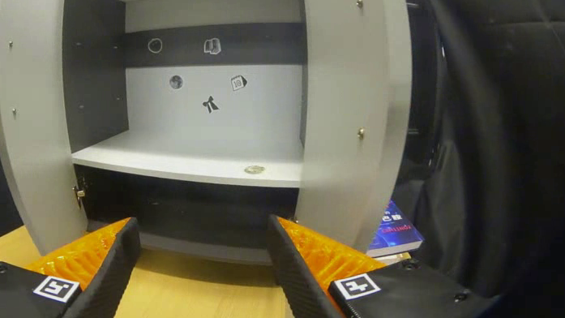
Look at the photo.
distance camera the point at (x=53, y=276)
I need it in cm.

Approximately 6.4 centimetres.

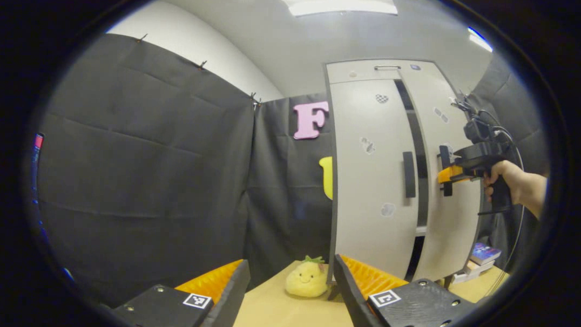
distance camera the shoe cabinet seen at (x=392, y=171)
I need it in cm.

Approximately 46.5 centimetres.

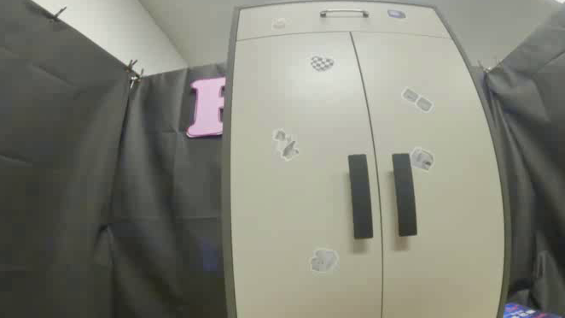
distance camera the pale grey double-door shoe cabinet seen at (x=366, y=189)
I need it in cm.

Approximately 43.6 centimetres.

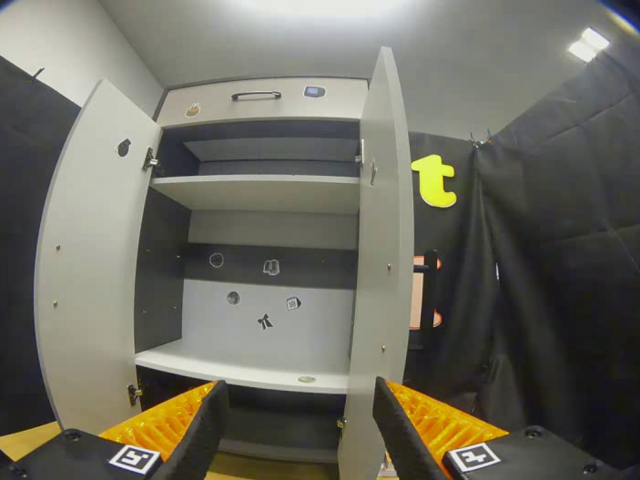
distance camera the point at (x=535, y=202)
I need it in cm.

Approximately 81.8 centimetres.

